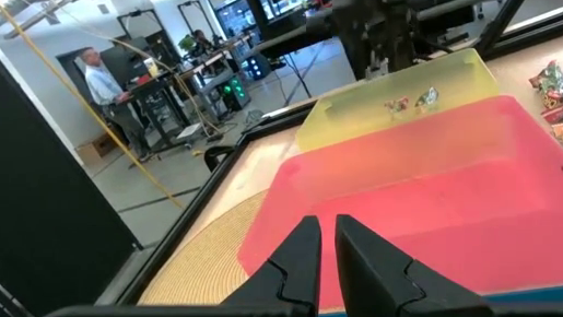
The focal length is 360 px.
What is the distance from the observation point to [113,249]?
90.59 inches

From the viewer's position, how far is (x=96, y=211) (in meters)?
2.292

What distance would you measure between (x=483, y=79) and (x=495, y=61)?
23.7cm

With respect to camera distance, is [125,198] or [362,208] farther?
[125,198]

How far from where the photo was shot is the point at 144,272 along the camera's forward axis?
1.525 feet

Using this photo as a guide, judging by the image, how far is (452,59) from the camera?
52.9 centimetres

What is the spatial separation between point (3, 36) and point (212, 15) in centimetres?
245.6

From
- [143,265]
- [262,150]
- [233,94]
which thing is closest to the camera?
[143,265]

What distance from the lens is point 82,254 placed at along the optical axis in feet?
6.917

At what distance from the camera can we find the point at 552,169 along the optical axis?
9.97 inches

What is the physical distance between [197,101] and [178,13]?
1566mm

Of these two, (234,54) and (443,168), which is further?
(234,54)

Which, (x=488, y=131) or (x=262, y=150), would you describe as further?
(x=262, y=150)

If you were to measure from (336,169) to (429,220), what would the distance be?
0.125 meters

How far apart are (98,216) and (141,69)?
233.5 cm

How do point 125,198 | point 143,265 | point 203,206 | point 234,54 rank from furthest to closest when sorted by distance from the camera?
1. point 234,54
2. point 125,198
3. point 203,206
4. point 143,265

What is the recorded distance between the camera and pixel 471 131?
366mm

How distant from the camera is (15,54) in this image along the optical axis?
13.987 feet

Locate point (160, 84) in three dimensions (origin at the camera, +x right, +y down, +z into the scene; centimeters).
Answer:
(-135.1, -82.0, 398.6)

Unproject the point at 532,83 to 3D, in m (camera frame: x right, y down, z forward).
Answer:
(0.326, -0.097, 0.447)

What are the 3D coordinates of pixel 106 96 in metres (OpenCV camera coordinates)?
(-1.900, -0.669, 3.889)

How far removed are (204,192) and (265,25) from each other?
0.776 m

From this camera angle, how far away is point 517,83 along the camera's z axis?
507 millimetres
